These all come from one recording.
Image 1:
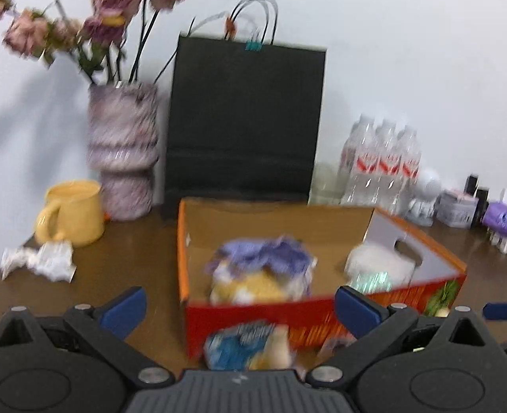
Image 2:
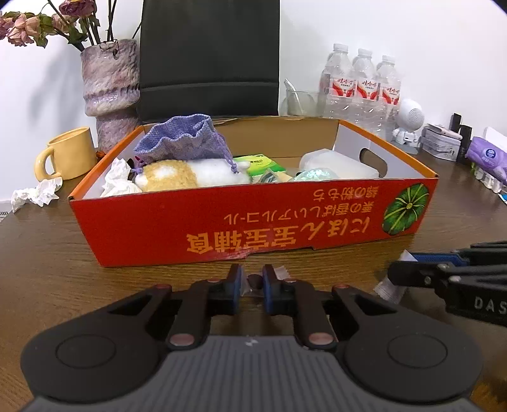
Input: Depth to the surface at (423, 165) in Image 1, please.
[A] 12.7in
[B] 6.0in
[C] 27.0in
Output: C
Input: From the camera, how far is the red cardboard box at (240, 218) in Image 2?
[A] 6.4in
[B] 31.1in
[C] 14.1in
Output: A
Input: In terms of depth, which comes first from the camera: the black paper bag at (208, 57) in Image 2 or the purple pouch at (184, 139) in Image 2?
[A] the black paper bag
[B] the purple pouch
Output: B
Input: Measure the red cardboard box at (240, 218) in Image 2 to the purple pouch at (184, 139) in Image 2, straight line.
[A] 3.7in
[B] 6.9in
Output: A
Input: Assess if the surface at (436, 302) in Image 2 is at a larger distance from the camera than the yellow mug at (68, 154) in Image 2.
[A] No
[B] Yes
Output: A
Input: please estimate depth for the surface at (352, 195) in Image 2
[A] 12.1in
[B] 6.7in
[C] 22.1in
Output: B
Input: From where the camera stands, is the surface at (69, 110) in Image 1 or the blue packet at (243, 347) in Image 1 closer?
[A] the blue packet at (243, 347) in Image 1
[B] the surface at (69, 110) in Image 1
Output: A
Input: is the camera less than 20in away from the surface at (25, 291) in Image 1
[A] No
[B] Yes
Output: B
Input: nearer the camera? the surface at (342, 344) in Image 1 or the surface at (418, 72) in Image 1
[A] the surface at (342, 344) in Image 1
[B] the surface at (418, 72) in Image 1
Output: A
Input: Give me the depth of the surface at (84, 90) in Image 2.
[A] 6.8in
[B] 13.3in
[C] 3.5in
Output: B
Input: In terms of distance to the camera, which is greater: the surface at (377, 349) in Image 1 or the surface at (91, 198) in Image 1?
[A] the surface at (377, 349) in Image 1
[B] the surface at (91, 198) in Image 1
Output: B
